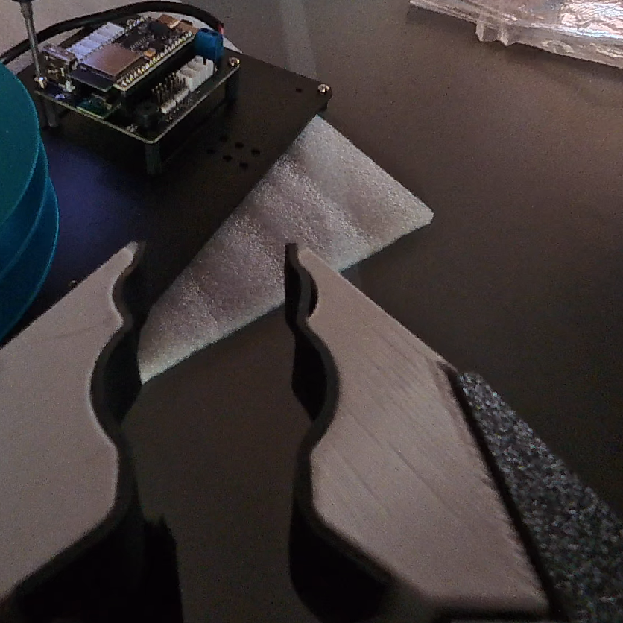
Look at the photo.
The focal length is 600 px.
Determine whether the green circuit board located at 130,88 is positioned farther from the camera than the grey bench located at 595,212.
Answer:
Nope.
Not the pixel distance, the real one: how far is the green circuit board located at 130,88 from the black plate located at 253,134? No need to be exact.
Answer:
The straight-line distance between the green circuit board located at 130,88 and the black plate located at 253,134 is 6 centimetres.
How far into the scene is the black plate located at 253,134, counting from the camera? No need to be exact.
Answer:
The black plate located at 253,134 is at a depth of 26 centimetres.
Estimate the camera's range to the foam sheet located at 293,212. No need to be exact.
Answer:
The distance from the camera to the foam sheet located at 293,212 comes out to 25 centimetres.
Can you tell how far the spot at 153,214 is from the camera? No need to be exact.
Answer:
The camera is separated from the spot at 153,214 by 22 centimetres.
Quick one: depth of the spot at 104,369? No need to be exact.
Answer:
The spot at 104,369 sits 9 centimetres from the camera.
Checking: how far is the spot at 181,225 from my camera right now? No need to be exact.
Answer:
The distance from the camera to the spot at 181,225 is 22 centimetres.
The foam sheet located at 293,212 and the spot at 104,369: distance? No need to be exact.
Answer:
As the crow flies, the foam sheet located at 293,212 to the spot at 104,369 is 16 centimetres.
